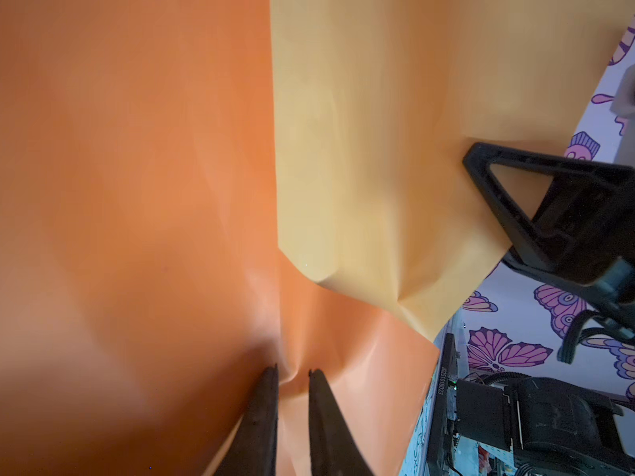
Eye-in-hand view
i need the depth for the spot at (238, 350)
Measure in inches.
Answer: It's 3.4 inches away.
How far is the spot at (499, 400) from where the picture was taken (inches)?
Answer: 13.7 inches.
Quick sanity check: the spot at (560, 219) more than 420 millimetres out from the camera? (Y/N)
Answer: N.
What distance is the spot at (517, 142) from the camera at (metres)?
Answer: Close to 0.183 metres.
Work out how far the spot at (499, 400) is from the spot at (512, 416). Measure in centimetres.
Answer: It comes to 1.8 centimetres.
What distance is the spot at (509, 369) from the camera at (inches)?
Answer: The depth is 25.9 inches.
